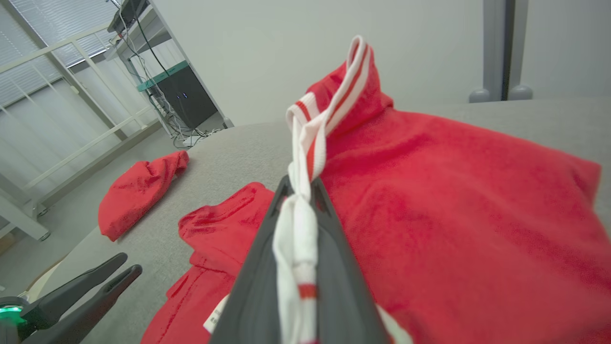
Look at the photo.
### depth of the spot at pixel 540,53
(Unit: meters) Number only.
0.408

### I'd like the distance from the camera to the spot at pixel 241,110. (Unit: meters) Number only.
1.020

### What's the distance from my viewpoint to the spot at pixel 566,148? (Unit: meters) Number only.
0.178

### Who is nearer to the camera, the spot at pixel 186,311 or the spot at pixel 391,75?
spot at pixel 186,311

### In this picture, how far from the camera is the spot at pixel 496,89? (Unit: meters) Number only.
0.482

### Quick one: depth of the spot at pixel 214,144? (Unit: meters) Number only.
0.503

